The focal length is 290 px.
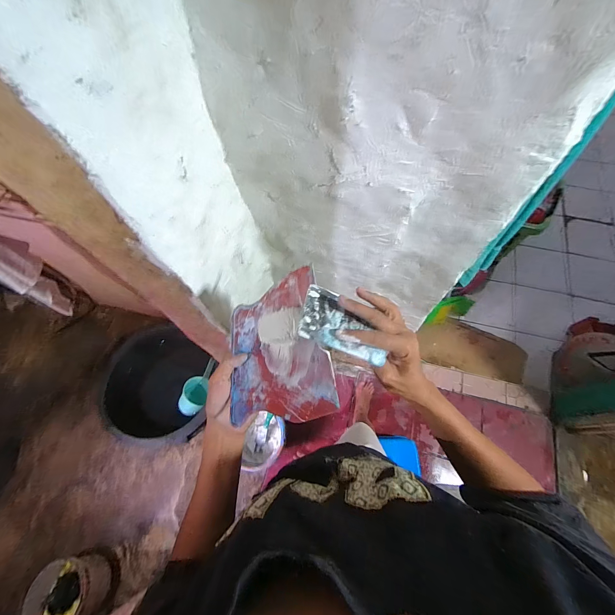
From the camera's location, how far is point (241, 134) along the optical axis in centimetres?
44.2

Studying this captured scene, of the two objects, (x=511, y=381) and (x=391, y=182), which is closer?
(x=391, y=182)

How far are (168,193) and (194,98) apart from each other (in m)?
0.138

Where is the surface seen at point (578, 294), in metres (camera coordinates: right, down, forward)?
(1.624, -0.079, 1.758)

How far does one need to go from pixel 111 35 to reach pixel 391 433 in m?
1.511

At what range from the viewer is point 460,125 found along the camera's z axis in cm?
35.6

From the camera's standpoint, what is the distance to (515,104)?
0.322m

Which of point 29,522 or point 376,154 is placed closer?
point 376,154

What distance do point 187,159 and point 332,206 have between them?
0.814 feet

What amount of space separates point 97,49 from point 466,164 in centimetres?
42.5

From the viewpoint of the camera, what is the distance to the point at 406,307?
0.813 meters

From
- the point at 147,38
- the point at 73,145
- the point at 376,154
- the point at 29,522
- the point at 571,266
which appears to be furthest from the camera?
the point at 571,266

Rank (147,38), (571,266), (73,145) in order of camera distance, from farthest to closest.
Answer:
(571,266)
(147,38)
(73,145)

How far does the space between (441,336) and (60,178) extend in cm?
169.6

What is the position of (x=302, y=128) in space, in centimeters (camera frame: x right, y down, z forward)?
(-0.7, -25.3, 41.5)

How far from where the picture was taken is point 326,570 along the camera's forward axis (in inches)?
7.95

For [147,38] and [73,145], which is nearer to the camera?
[73,145]

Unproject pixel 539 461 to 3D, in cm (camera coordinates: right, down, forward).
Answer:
(108.3, 71.9, 136.7)

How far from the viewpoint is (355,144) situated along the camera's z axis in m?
0.416

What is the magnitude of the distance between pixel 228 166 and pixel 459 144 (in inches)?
14.03

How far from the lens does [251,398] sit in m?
0.357

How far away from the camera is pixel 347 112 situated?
378mm

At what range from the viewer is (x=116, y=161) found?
286mm
